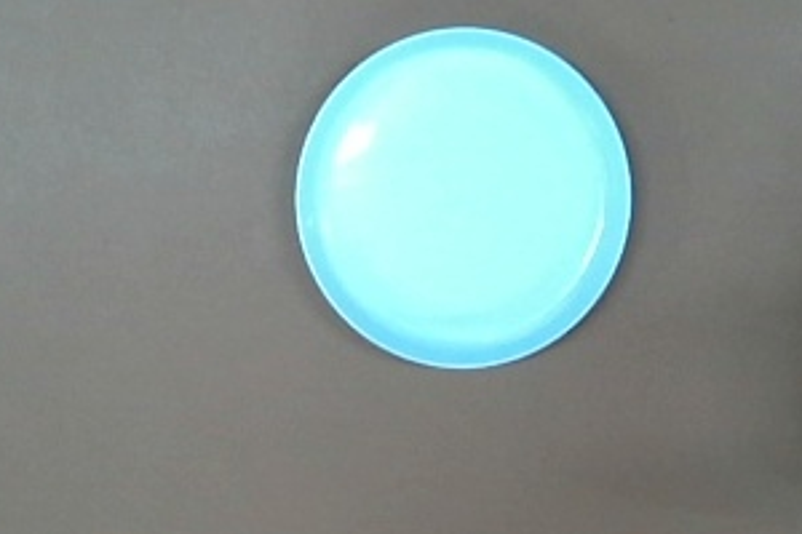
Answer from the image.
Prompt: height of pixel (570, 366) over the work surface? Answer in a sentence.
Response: Its height is 0 mm.

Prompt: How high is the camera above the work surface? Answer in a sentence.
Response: The camera is at 603 mm.

